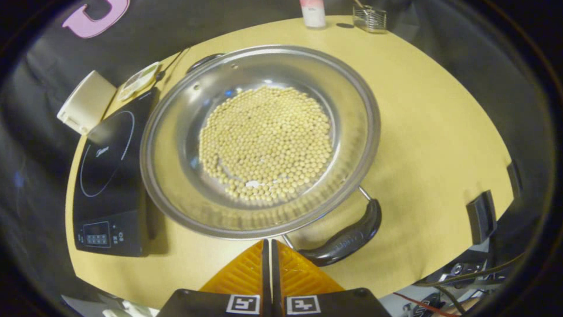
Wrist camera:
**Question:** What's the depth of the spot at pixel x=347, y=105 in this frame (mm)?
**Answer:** It's about 207 mm away.

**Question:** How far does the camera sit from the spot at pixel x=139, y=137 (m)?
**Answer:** 0.233 m, roughly.

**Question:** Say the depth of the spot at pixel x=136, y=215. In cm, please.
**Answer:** About 16.9 cm.

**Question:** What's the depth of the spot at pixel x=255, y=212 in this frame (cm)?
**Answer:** That's 18.6 cm.

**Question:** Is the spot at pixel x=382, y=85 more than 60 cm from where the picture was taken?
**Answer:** no

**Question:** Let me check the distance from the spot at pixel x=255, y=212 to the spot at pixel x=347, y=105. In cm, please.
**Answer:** About 17.3 cm, straight-line.

